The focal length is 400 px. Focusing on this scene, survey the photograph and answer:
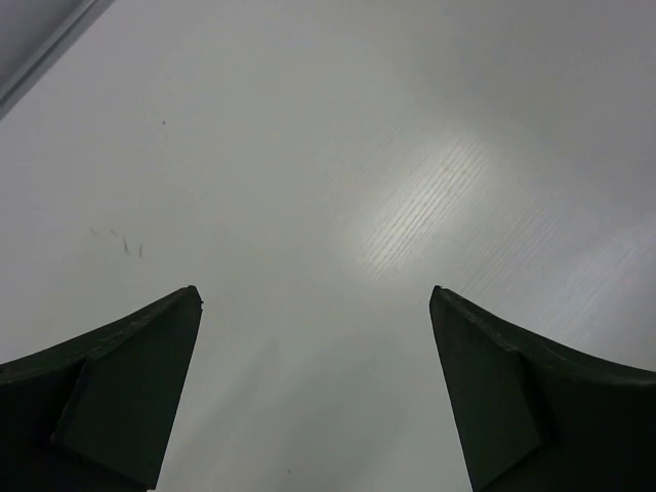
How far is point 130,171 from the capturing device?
1.396 feet

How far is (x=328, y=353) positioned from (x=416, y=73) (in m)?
0.297

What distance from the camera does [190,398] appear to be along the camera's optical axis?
38.8 centimetres

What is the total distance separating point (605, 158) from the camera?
38.7 cm

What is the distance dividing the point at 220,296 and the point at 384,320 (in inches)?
6.41

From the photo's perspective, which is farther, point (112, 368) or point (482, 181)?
point (482, 181)

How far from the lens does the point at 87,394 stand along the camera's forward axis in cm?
8.2

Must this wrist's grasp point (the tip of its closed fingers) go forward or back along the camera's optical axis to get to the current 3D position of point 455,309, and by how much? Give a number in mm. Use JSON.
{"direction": "back", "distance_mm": 27}

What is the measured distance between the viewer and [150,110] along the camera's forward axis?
43.4 cm

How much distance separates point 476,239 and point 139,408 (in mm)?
343

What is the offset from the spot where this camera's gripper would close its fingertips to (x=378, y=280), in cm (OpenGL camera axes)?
(5.2, -1.4, -23.9)

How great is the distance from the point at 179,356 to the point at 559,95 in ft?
1.408

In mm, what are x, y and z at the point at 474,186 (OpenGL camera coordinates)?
(140, 59, -394)

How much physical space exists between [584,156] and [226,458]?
1.483 feet

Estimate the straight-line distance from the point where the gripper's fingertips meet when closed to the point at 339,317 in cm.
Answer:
24.3

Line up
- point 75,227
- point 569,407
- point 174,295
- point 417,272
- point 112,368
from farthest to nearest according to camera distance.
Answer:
point 75,227
point 417,272
point 174,295
point 112,368
point 569,407

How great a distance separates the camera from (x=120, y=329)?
0.102m

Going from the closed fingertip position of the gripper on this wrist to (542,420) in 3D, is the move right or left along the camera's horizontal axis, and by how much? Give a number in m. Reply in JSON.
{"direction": "right", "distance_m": 0.045}

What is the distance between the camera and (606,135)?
1.279ft

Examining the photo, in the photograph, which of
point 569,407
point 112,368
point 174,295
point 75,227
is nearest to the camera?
point 569,407

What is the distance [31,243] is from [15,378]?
0.445m

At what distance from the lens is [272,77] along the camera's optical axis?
0.427m

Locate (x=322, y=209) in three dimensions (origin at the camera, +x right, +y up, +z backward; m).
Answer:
(-0.010, 0.037, -0.403)

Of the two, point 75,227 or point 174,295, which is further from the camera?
point 75,227

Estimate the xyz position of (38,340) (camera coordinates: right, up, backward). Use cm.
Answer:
(-30.1, -9.7, -40.8)

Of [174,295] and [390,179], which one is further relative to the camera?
[390,179]

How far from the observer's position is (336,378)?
0.379 m
